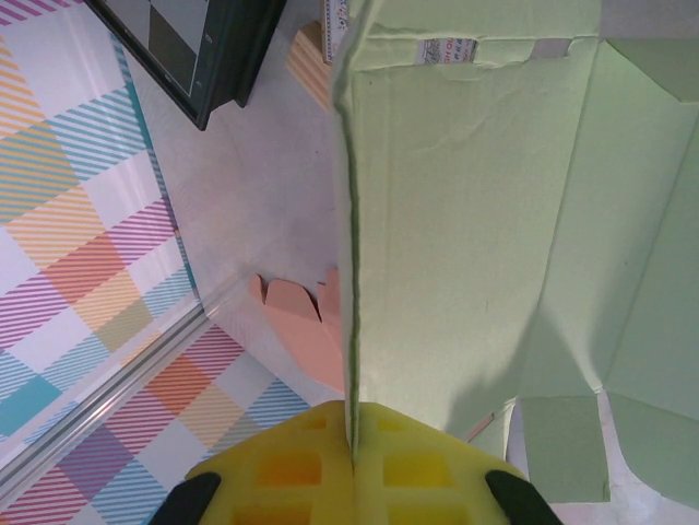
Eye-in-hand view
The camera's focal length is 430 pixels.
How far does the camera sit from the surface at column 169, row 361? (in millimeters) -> 830
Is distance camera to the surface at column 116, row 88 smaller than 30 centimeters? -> No
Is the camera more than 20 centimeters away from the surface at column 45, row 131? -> Yes
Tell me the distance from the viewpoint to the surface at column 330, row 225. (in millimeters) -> 358
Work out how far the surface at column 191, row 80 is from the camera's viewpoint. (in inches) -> 11
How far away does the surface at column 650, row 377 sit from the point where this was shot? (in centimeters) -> 20
